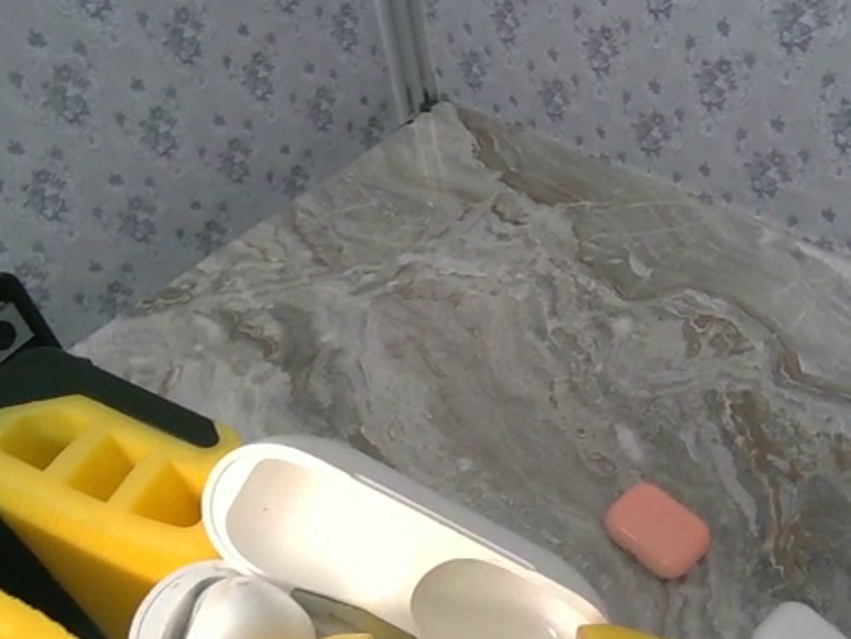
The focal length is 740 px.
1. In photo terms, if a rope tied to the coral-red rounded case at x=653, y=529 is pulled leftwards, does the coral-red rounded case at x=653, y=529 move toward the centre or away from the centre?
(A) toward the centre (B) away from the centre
A
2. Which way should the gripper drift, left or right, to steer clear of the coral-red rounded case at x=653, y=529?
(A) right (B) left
B
